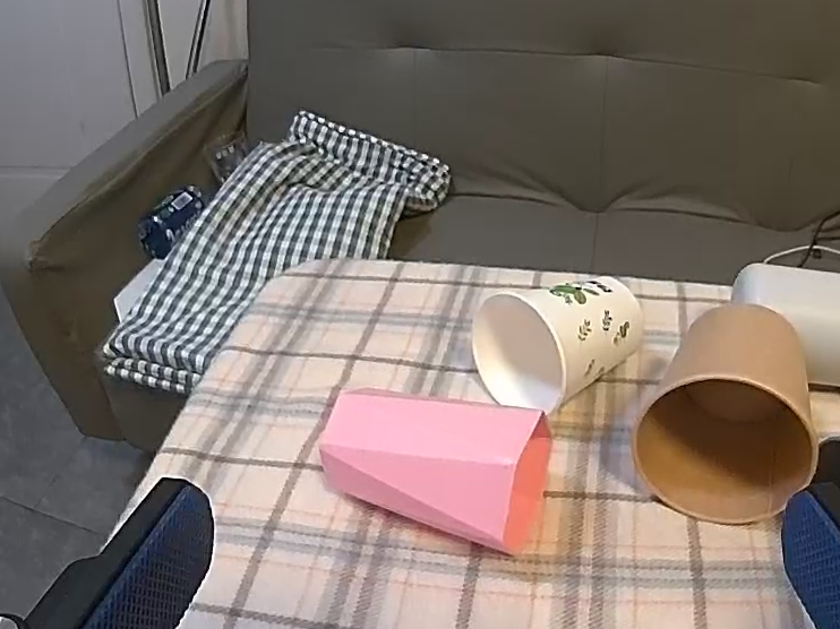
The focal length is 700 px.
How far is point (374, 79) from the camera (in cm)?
103.2
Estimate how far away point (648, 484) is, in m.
0.33
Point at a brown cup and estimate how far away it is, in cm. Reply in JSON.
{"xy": [725, 436], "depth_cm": 36.5}
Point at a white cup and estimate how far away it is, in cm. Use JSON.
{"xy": [542, 344], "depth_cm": 36.1}
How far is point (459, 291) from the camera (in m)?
0.49
